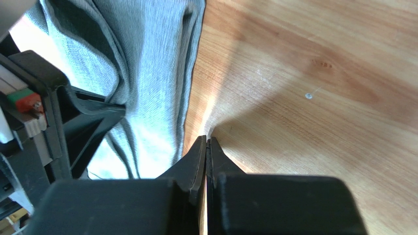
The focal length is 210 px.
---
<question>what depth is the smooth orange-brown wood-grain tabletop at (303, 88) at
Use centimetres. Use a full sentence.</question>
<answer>The distance from the camera to the smooth orange-brown wood-grain tabletop at (303, 88) is 10.0 cm.</answer>
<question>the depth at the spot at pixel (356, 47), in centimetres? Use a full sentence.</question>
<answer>From the lens, the spot at pixel (356, 47) is about 8.1 cm away.</answer>
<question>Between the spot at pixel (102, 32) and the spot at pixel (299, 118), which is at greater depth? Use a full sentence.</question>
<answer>Between the spot at pixel (102, 32) and the spot at pixel (299, 118), the one lying at greater depth is the spot at pixel (102, 32).</answer>
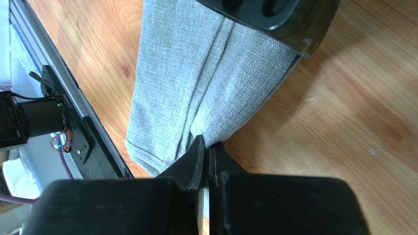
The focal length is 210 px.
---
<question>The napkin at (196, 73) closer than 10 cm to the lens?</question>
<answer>No</answer>
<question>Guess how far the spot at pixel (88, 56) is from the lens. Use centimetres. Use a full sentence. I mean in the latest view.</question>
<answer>Seen from the camera, the spot at pixel (88, 56) lies at a depth of 30.8 cm.</answer>
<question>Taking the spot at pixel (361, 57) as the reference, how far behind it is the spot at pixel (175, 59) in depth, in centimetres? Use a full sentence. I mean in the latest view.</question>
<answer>The depth of the spot at pixel (175, 59) exceeds that of the spot at pixel (361, 57) by 7.2 cm.</answer>
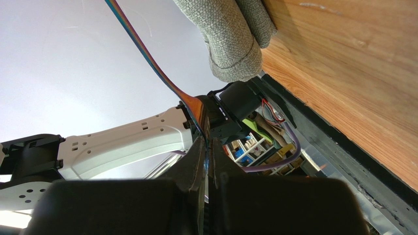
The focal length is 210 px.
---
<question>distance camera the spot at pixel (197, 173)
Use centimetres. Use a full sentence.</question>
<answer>The distance between the lens and the spot at pixel (197, 173) is 8.4 cm.</answer>
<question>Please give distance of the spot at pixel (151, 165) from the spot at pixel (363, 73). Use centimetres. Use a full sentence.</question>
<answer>The Euclidean distance from the spot at pixel (151, 165) to the spot at pixel (363, 73) measures 85.2 cm.</answer>
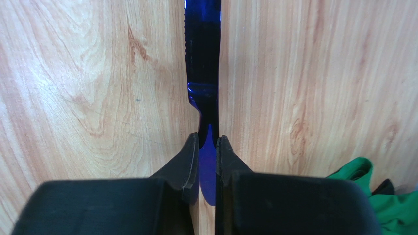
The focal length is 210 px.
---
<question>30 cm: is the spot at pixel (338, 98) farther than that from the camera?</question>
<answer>No</answer>
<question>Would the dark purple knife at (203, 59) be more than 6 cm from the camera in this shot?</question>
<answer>Yes</answer>
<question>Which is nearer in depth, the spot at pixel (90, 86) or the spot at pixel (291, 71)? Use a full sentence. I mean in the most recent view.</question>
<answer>When the spot at pixel (90, 86) and the spot at pixel (291, 71) are compared by distance to the camera, the closer is the spot at pixel (90, 86).</answer>
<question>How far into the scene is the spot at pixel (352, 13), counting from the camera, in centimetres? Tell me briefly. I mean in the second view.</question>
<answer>The depth of the spot at pixel (352, 13) is 11.7 cm.</answer>
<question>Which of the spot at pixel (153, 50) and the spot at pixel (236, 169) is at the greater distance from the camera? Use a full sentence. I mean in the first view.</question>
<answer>Checking the spot at pixel (153, 50) against the spot at pixel (236, 169), the farther from the camera turns out to be the spot at pixel (153, 50).</answer>
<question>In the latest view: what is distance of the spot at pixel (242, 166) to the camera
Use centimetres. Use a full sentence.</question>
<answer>The camera sees the spot at pixel (242, 166) at a depth of 9.2 cm.</answer>
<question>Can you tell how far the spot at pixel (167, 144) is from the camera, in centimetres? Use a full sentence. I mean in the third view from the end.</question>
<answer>Looking through the camera, the spot at pixel (167, 144) is about 21.7 cm away.</answer>
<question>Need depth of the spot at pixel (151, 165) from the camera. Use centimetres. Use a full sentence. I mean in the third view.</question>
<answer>In camera coordinates, the spot at pixel (151, 165) has a depth of 85.0 cm.</answer>
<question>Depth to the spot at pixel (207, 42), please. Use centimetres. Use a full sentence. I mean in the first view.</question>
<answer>The estimated depth of the spot at pixel (207, 42) from the camera is 12.1 cm.</answer>
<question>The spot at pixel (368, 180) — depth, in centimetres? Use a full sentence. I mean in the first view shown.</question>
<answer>The camera is separated from the spot at pixel (368, 180) by 9.9 cm.</answer>
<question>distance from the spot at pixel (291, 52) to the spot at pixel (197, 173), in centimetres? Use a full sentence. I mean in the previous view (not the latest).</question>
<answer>The real-world distance between the spot at pixel (291, 52) and the spot at pixel (197, 173) is approximately 8.8 cm.</answer>
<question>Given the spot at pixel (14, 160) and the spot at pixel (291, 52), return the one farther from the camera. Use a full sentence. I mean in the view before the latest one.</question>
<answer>Seen from the camera, of the spot at pixel (14, 160) and the spot at pixel (291, 52) the further one is the spot at pixel (14, 160).</answer>
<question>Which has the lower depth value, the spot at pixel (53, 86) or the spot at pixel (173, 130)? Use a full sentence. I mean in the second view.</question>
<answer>Out of the spot at pixel (53, 86) and the spot at pixel (173, 130), closest to the camera is the spot at pixel (173, 130).</answer>
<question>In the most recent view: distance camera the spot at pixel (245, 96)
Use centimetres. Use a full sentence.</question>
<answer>The camera is separated from the spot at pixel (245, 96) by 19.1 cm.</answer>
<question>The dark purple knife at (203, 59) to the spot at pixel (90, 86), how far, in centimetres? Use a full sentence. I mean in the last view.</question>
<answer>A string stretched from the dark purple knife at (203, 59) to the spot at pixel (90, 86) would measure 8.0 cm.</answer>
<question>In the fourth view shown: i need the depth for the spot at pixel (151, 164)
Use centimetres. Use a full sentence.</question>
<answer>The image puts the spot at pixel (151, 164) at a depth of 17.9 cm.</answer>
